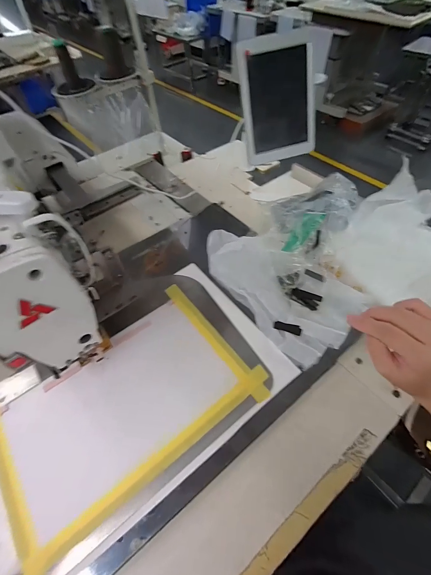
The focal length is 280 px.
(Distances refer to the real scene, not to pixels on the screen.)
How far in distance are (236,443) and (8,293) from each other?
33.3 cm

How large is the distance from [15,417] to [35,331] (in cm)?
23.1

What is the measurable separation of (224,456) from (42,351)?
0.27 meters

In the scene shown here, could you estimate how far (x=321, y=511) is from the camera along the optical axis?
0.36 meters

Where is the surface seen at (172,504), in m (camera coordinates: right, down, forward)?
(-0.054, 0.274, 0.359)

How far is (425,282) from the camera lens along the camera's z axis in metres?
0.52

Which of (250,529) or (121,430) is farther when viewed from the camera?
(121,430)

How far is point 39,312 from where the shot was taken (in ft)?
0.97

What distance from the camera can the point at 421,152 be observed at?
220.3 centimetres

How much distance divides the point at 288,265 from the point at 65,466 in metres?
0.53

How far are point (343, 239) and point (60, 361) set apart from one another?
1.670 feet

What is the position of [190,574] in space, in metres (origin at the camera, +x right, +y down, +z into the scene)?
(-0.029, 0.336, 0.334)

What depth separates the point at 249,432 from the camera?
15.89 inches

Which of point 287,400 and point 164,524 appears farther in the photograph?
point 287,400

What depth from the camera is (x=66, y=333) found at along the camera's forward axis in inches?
13.48

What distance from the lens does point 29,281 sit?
0.27m

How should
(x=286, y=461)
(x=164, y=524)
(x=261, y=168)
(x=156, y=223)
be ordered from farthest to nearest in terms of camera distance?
(x=261, y=168) > (x=156, y=223) > (x=286, y=461) > (x=164, y=524)

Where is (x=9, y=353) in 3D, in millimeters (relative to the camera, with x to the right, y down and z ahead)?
(-229, 73, 318)

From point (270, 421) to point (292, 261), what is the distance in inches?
10.72

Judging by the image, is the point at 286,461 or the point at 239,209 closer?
the point at 286,461

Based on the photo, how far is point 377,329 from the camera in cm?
28.2

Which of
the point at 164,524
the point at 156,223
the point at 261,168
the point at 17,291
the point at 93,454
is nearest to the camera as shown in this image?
the point at 17,291

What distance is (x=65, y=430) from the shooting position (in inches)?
19.24
